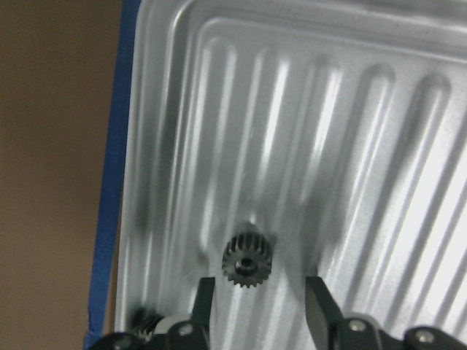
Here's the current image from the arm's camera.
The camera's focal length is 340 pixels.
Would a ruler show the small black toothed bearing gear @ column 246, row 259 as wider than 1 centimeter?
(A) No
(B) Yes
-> B
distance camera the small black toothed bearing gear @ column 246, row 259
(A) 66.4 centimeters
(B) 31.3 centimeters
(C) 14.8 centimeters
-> C
